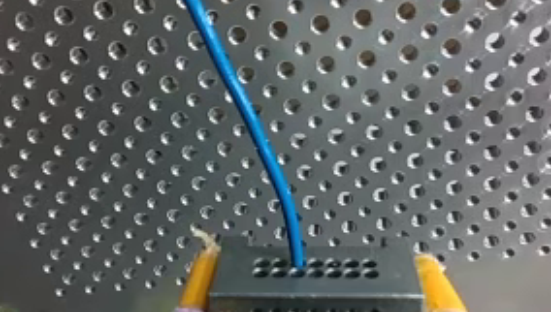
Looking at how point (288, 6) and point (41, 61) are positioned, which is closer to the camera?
point (288, 6)

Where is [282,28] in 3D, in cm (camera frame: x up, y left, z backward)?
(6.1, -0.3, -28.1)

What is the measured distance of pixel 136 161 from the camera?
1.057 feet

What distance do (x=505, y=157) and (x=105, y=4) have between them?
21.2cm

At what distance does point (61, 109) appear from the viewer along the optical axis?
12.20 inches

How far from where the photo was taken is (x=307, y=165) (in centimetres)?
31.5

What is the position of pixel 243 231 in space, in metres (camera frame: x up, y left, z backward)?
(-0.044, 0.019, -0.339)

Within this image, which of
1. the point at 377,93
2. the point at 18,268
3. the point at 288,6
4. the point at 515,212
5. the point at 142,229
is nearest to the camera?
the point at 288,6

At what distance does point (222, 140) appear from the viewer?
311mm

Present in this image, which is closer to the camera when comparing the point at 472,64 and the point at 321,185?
the point at 472,64

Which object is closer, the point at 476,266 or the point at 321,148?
the point at 321,148

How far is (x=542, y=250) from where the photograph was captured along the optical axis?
330 millimetres

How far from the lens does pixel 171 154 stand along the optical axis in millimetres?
317

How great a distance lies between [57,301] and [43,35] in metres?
0.177

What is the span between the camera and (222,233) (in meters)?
0.342

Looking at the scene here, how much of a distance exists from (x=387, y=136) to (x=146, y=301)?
187 millimetres

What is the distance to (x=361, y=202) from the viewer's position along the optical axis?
1.060ft

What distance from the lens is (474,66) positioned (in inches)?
11.05

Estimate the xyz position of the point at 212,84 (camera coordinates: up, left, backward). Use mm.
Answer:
(36, 31, -296)

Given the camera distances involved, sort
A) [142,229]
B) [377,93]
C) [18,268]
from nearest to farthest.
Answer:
[377,93] < [142,229] < [18,268]

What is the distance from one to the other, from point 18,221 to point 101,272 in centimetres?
5.7

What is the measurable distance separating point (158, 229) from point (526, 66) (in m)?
0.218

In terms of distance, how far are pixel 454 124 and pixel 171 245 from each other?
0.176m
